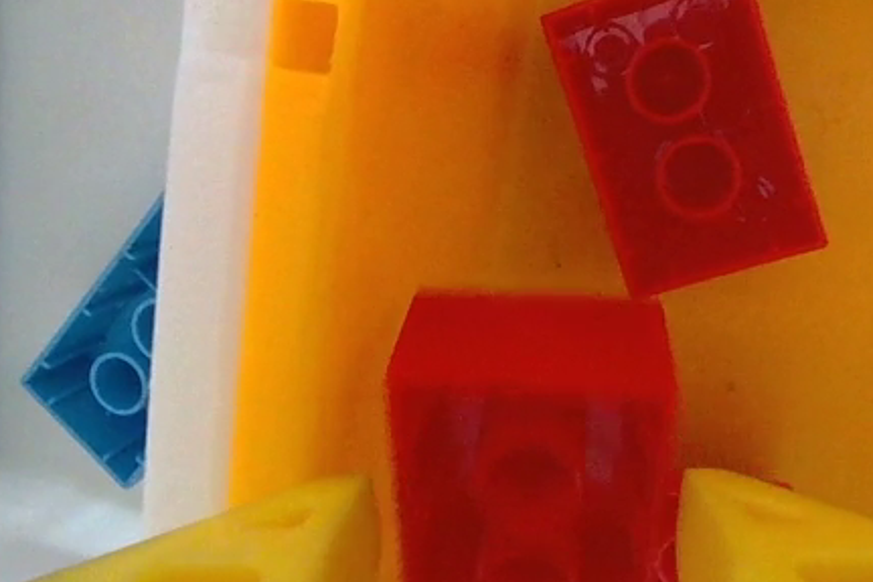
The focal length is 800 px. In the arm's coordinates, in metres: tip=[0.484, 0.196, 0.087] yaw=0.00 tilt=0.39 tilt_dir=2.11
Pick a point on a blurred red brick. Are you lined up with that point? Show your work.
Blurred red brick: at (531, 477)
Spot straight below the gripper: (523, 514)
Offset right in the image ~ 0.003 m
Offset up in the image ~ 0.008 m
Image right, in the arm's axes = (cos(yaw), sin(yaw)) = (cos(0.00), sin(0.00)) = (1.000, 0.000)
Image up, in the arm's axes = (-sin(yaw), cos(yaw)) = (0.000, 1.000)
Move = offset right * image right + offset up * image up = 0.003 * (1.000, 0.000) + 0.008 * (0.000, 1.000) = (0.003, 0.008) m
Target = tip + move = (0.484, 0.196) + (0.003, 0.008) = (0.487, 0.204) m
Distance to move = sqrt(0.003**2 + 0.008**2) = 0.009 m
Lined up (within 0.02 m)? 0.009 < 0.02, so yes
